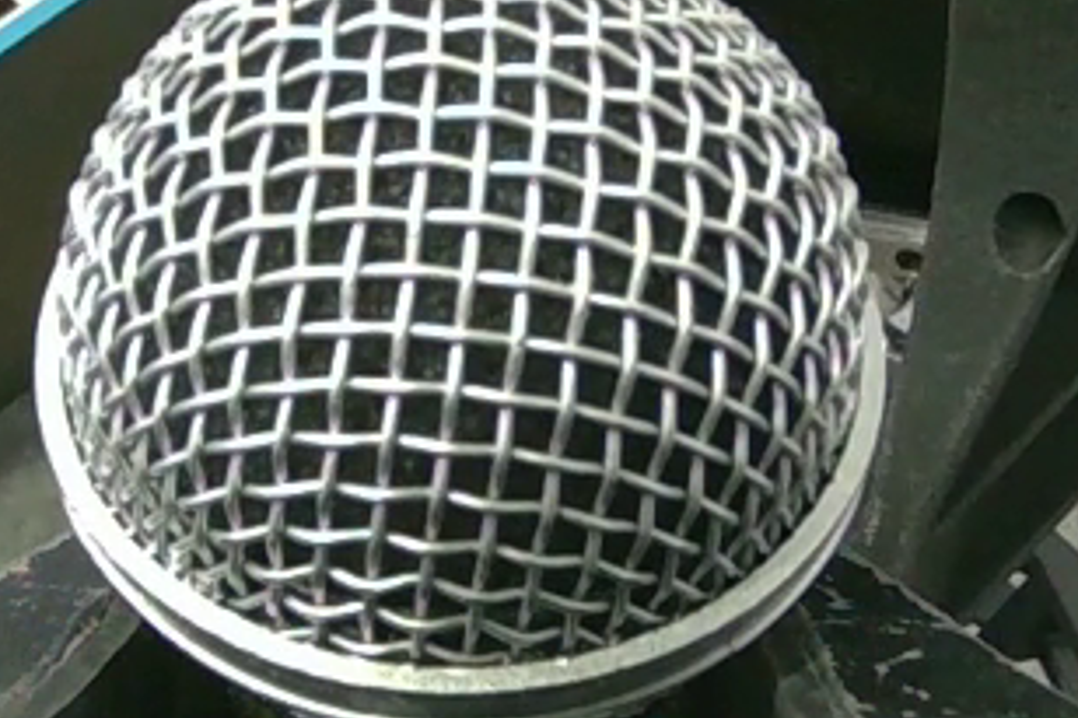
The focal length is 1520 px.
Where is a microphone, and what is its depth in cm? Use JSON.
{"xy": [467, 366], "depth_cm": 8.1}
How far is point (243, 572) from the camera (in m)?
0.085
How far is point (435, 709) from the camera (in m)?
0.087
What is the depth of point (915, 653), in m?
0.089
